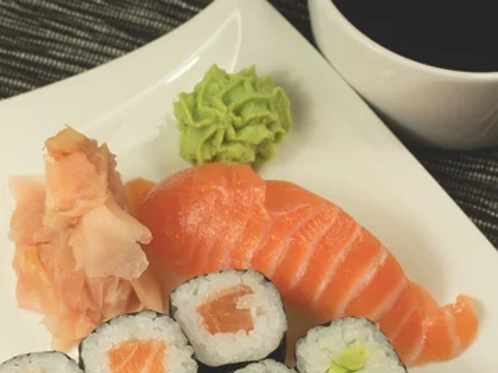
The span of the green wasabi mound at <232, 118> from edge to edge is 28 mm.
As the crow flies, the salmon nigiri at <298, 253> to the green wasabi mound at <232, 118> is 40 mm.
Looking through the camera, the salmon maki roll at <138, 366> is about 293 mm away.
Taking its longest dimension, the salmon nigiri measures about 86 mm.
